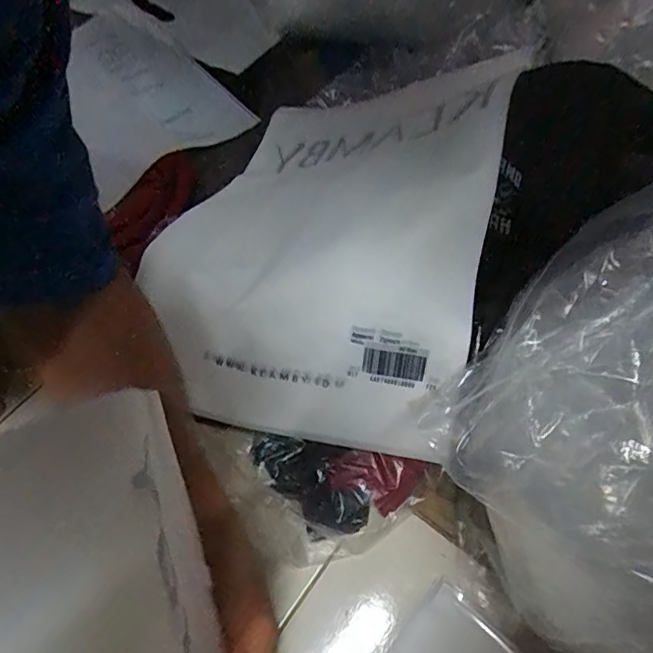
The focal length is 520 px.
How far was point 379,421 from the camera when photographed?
0.410 m

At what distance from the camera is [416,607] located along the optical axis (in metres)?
0.394

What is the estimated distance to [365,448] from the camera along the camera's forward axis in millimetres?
418

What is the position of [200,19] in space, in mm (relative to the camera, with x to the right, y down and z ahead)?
(-199, -486, 818)

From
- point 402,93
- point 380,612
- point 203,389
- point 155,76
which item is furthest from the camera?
point 155,76

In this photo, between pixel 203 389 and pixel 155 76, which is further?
pixel 155 76

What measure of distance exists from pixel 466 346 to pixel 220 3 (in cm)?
72.6

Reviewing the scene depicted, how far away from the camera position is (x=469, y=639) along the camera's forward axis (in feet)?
1.256

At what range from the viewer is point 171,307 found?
0.442 metres

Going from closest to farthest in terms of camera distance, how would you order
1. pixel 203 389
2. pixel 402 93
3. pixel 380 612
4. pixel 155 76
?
pixel 380 612, pixel 203 389, pixel 402 93, pixel 155 76

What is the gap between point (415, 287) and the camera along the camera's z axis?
15.35 inches

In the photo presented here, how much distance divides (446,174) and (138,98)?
1.471 feet

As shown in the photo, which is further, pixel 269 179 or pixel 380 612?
pixel 269 179

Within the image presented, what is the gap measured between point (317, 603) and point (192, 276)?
0.281 metres

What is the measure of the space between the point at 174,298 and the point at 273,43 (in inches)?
18.83

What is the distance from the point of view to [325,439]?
1.386 feet

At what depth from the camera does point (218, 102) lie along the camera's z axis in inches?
24.99

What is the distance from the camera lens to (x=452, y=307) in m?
0.384

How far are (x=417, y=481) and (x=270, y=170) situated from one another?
0.367m

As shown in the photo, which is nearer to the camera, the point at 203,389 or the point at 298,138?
the point at 203,389

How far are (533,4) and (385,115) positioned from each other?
0.246 meters

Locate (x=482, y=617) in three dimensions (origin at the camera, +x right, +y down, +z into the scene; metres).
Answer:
(0.117, 0.219, 0.387)

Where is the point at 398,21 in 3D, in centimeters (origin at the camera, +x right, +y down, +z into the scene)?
(8.4, -35.6, 60.2)
